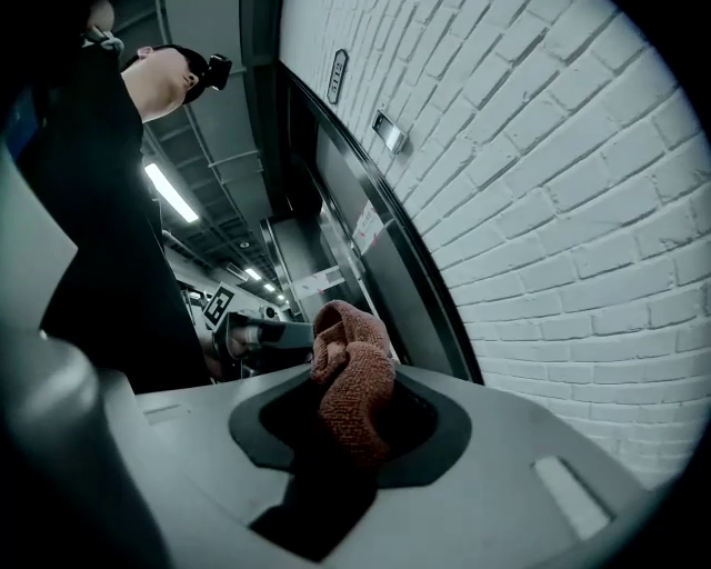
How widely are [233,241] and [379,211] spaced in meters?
4.033

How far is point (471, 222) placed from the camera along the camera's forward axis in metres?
0.348

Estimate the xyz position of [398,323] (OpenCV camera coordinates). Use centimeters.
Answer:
(34.5, 33.4, 129.8)

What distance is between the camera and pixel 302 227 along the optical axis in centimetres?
236.8

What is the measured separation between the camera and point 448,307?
1.620 ft

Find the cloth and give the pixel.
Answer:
[353, 368]

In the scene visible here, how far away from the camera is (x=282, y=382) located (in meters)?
0.073

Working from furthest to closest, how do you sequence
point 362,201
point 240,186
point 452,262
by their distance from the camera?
point 240,186 → point 362,201 → point 452,262

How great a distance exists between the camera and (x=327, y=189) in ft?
5.135

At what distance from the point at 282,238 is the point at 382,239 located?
5.617ft

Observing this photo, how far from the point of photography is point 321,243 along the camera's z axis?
7.819ft

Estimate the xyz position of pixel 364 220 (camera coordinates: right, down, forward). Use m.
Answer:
(0.072, -0.442, 1.167)

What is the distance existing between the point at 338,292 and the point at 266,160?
2.174 metres

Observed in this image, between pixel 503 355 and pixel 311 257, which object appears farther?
pixel 311 257

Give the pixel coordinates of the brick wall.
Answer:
(556, 201)

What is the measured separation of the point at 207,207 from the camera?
7.255ft

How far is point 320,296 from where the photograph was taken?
216.6cm

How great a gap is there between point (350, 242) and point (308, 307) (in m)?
1.052

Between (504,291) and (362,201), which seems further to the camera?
(362,201)
